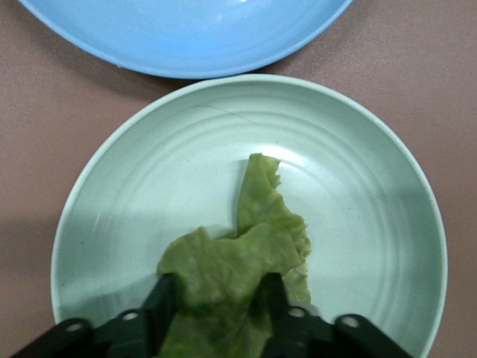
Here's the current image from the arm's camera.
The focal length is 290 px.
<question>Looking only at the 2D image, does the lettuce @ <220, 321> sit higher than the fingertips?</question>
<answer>no</answer>
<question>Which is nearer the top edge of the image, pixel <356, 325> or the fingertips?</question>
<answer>the fingertips</answer>
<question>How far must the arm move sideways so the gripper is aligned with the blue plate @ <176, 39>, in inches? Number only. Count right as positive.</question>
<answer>-0.9</answer>
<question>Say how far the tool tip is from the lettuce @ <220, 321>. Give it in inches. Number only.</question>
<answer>1.0</answer>
